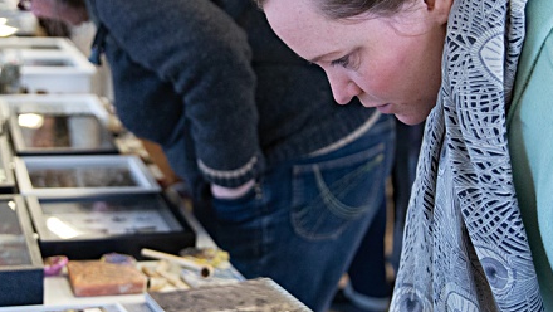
Operator: Is it the patterned grey scarf or the framed display case at (108, 224) that's closer to the camera?
Robot: The patterned grey scarf.
